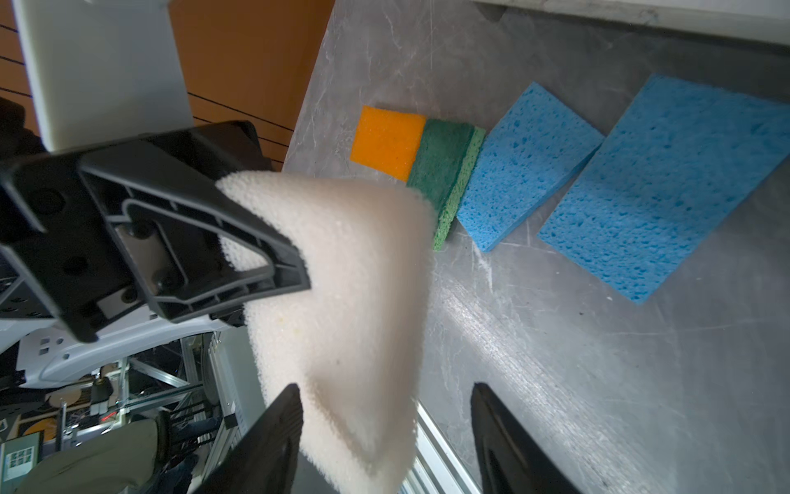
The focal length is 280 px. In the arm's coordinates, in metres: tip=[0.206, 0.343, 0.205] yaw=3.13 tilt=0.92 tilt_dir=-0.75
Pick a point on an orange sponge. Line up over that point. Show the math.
Orange sponge: pixel (388, 136)
Spot straight below the gripper: (542, 320)
Offset right in the picture ~ -0.151 m
Offset up in the picture ~ 0.190 m
Picture right, in the arm's axes = (cos(yaw), sin(yaw)) = (cos(3.13), sin(3.13)) = (-1.000, 0.012)
Picture up, in the arm's axes = (-sin(yaw), cos(yaw)) = (-0.012, -1.000)
Move = offset right * picture right + offset up * picture up = -0.151 * (-1.000, 0.012) + 0.190 * (-0.012, -1.000) = (0.149, -0.192) m
Target = tip + move = (0.206, 0.343) + (0.149, -0.192) = (0.355, 0.151) m
Distance to move = sqrt(0.149**2 + (-0.192)**2) = 0.243 m
Lined up before the move (within 0.02 m)? 0.243 >= 0.02, so no
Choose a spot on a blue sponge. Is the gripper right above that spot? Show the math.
Blue sponge: pixel (695, 145)
Spot straight below the gripper: (542, 320)
Offset right in the picture ~ 0.093 m
Offset up in the picture ~ 0.108 m
Picture right, in the arm's axes = (cos(yaw), sin(yaw)) = (cos(3.13), sin(3.13)) = (-1.000, 0.012)
Picture up, in the arm's axes = (-sin(yaw), cos(yaw)) = (-0.012, -1.000)
Move = offset right * picture right + offset up * picture up = 0.093 * (-1.000, 0.012) + 0.108 * (-0.012, -1.000) = (-0.094, -0.107) m
Target = tip + move = (0.206, 0.343) + (-0.094, -0.107) = (0.112, 0.236) m
Distance to move = sqrt((-0.094)**2 + (-0.107)**2) = 0.142 m
Lined up (within 0.02 m)? 0.142 >= 0.02, so no
